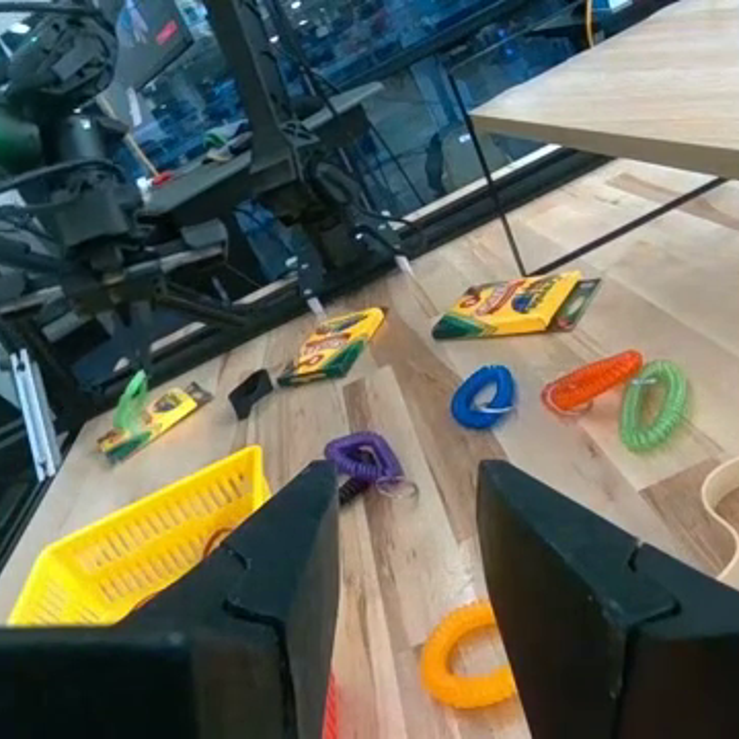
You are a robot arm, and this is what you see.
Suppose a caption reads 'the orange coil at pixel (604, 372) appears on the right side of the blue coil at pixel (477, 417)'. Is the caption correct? yes
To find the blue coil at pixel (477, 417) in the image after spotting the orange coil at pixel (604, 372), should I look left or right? left
